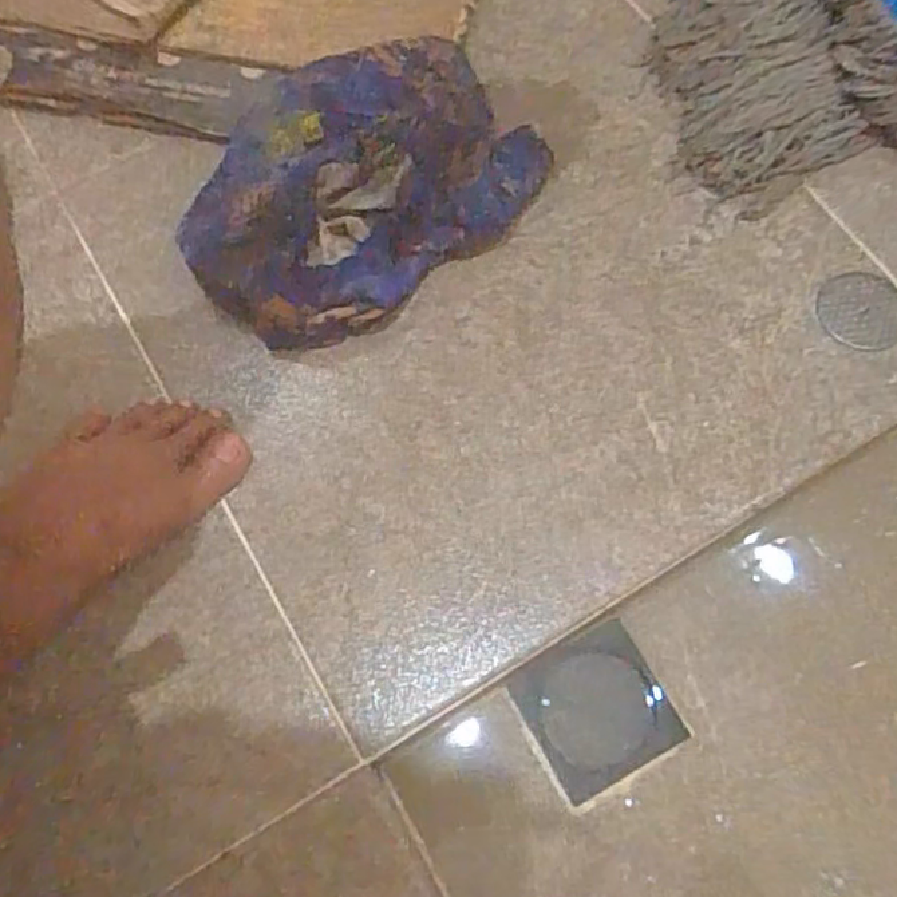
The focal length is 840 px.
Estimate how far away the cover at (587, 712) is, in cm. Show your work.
Edges: (555, 646), (633, 773)
Real size ≈ 10.8 cm
Size in the image = sqrt((633 - 555)^2 + (773 - 646)^2) = 149 px
Distance = focal length * real size / size in the image = 840 * 10.8 / 149 = 60.9 cm
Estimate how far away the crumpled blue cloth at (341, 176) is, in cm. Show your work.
Edges: (201, 288), (484, 88)
Real size ≈ 26.4 cm
Size in the image = sqrt((484 - 201)^2 + (288 - 88)^2) = 347 px
Distance = focal length * real size / size in the image = 840 * 26.4 / 347 = 63.9 cm
